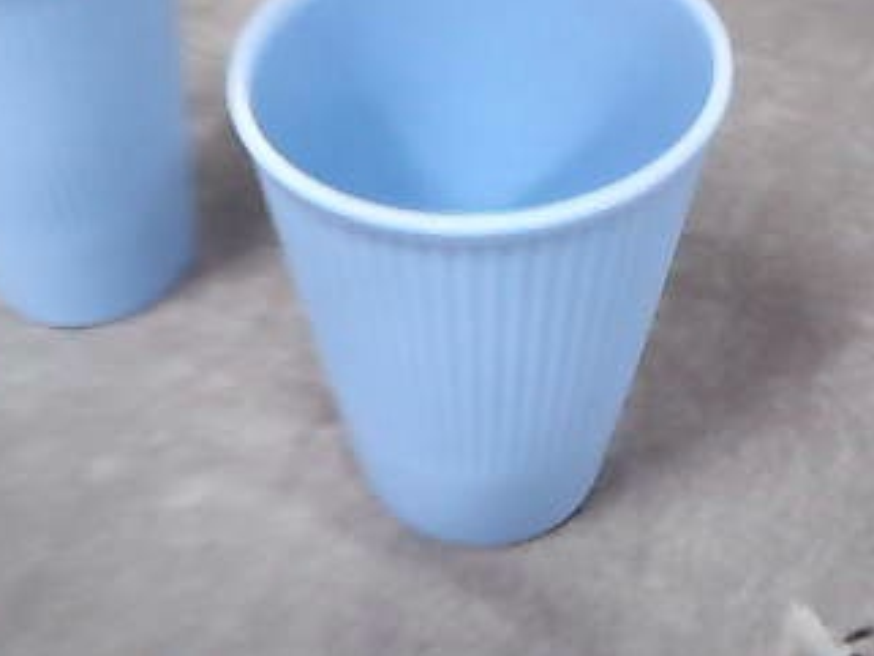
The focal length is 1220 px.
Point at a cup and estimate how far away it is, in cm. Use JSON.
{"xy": [477, 104], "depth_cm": 24.7}
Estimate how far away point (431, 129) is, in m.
0.25
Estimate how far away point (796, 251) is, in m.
0.32
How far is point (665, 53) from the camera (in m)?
0.21
